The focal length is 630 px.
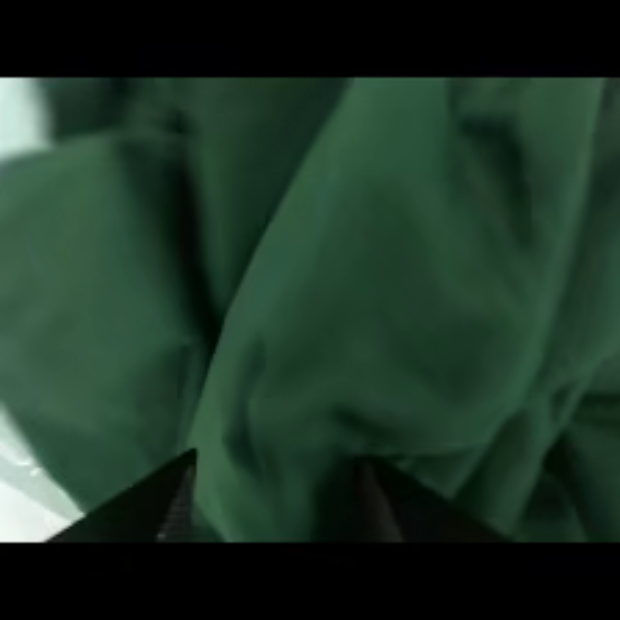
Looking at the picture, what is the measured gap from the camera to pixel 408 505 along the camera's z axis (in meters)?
0.153

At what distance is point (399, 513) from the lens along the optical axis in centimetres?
15.0

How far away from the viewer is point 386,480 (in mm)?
171

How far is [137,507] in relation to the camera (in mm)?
149
